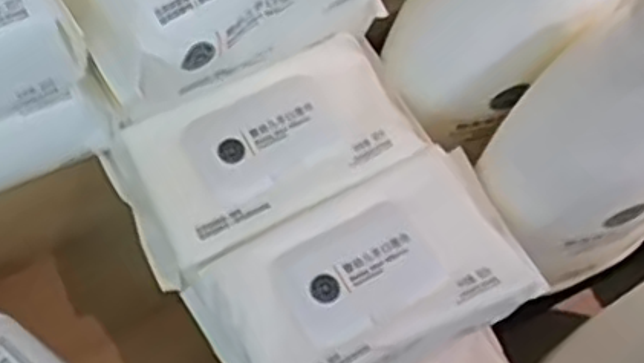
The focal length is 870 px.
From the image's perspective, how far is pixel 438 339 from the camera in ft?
1.759

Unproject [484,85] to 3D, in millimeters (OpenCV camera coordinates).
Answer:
(108, -65, 599)

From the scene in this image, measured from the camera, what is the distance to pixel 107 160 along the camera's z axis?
58.4 centimetres

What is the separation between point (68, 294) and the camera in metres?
0.692

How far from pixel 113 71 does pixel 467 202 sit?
0.235 m

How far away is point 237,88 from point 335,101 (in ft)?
0.220

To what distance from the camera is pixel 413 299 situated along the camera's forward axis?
0.527 metres

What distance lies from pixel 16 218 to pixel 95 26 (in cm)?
24.3

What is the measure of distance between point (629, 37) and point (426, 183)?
0.147 m

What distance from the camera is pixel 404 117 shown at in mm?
604

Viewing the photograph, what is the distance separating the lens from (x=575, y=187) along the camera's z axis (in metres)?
0.567

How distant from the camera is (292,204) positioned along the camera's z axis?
55.1cm

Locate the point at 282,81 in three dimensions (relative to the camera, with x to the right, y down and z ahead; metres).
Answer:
(-0.027, -0.067, 0.586)

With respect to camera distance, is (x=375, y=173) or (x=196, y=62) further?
(x=375, y=173)

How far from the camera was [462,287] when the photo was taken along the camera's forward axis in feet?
1.749

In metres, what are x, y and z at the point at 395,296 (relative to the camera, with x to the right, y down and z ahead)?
(0.043, 0.068, 0.525)

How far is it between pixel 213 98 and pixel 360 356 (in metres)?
0.196

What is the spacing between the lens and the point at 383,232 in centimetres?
54.2

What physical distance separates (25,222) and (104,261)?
0.071m
